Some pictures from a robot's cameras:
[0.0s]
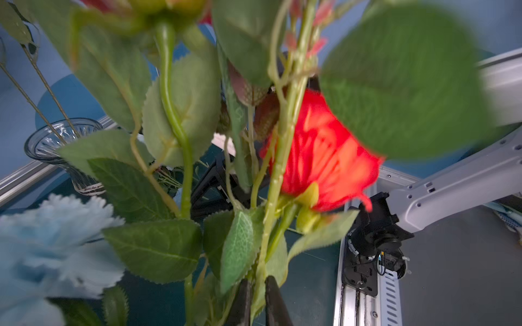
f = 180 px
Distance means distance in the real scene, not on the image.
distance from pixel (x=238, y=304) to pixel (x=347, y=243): 0.426 metres
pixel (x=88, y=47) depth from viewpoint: 0.073 metres
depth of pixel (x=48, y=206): 0.083 metres
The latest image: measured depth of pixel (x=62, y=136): 0.288 metres
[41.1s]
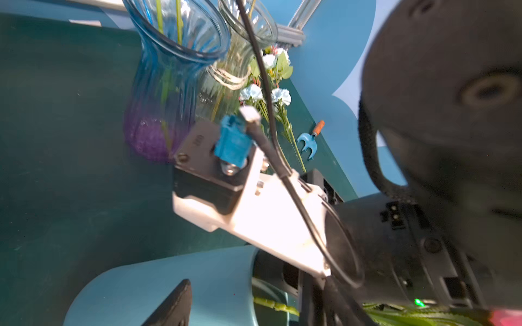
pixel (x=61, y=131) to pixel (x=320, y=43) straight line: 0.680 metres
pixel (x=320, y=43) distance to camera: 0.593 metres
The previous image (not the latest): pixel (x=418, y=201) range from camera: 0.298 metres
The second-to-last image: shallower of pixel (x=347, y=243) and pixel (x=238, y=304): Pixel (x=238, y=304)
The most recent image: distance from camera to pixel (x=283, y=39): 0.600 metres
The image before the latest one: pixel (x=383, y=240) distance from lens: 0.339 metres
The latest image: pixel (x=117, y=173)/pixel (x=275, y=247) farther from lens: Pixel (x=117, y=173)
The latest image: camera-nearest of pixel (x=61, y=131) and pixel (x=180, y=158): Pixel (x=180, y=158)
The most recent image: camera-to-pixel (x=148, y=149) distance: 0.297 metres
